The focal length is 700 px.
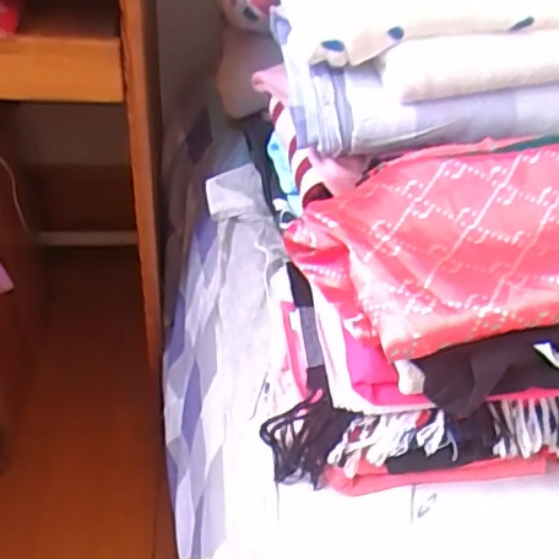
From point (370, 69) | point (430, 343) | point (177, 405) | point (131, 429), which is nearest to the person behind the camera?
point (430, 343)

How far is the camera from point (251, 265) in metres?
0.79

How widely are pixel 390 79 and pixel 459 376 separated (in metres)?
0.28

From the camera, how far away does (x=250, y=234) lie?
82.2cm

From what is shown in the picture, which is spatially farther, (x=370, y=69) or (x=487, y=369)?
(x=370, y=69)

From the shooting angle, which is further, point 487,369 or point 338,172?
point 338,172

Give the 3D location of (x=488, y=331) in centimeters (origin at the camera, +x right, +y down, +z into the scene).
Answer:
(13.8, 3.5, 46.0)

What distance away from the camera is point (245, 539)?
56.6 cm

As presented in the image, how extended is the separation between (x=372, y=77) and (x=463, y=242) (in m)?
0.19

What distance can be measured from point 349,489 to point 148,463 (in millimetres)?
569

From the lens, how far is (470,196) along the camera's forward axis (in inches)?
21.19

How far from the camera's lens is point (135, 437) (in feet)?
3.49

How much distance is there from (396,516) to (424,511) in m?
0.02

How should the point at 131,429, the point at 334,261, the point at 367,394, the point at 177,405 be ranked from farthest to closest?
the point at 131,429
the point at 177,405
the point at 334,261
the point at 367,394

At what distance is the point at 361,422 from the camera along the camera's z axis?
528 millimetres

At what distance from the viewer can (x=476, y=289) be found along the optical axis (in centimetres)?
47.9

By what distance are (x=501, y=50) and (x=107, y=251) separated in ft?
3.43

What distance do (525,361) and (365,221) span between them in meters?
0.15

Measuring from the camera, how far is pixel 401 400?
506 millimetres

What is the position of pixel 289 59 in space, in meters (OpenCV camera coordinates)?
(0.010, -0.199, 0.650)

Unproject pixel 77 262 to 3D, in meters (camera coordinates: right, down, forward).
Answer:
(-0.423, -0.033, 1.504)

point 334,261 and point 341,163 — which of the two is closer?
point 334,261

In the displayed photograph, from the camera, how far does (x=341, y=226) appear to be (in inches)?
20.40
